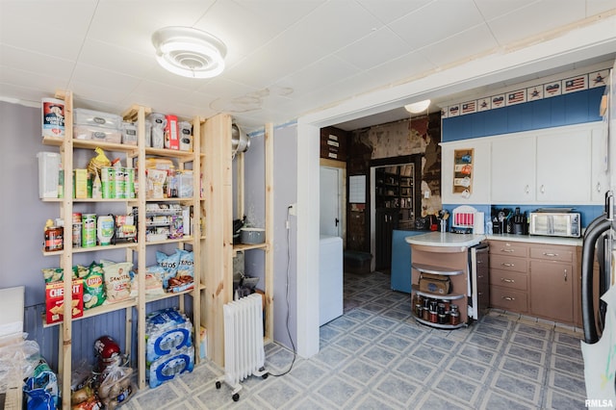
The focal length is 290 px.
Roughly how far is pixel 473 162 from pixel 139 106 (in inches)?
154

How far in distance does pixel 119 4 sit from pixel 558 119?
4207mm

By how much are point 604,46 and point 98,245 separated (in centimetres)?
314

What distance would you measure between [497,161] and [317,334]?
122 inches

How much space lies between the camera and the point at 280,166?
2.76m

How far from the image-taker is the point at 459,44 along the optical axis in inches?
56.7

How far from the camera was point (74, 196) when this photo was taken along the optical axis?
2041 millimetres

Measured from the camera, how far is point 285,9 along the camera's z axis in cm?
114

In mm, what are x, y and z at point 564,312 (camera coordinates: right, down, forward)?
(2732, 1143, 3066)

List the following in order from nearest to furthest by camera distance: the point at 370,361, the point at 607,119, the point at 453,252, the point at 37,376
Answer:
the point at 607,119 < the point at 37,376 < the point at 370,361 < the point at 453,252

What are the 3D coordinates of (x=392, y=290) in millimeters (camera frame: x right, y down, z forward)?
(1287, 1301, 4398)

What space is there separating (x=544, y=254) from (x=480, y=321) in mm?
1014

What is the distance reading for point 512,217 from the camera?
12.1 ft

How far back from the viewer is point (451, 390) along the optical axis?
7.00 feet

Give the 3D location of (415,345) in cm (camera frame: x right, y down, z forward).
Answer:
(104, 136, 280)

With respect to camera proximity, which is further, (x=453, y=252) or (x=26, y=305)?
(x=453, y=252)

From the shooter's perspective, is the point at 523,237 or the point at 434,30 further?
the point at 523,237

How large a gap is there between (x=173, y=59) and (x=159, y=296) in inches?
73.0

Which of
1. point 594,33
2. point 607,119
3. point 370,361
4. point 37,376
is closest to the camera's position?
point 594,33

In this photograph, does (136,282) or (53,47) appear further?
(136,282)

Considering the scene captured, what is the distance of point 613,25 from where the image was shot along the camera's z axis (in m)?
1.18

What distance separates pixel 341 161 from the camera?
5512 millimetres

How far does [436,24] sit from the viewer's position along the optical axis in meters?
1.27
